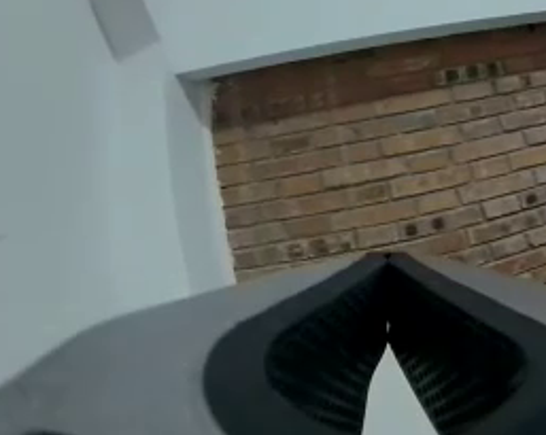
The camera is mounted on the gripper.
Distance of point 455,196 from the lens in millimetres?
797 millimeters
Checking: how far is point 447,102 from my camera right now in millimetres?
765 millimeters
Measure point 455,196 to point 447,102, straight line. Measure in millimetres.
271 millimeters
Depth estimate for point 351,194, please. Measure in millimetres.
875 millimeters
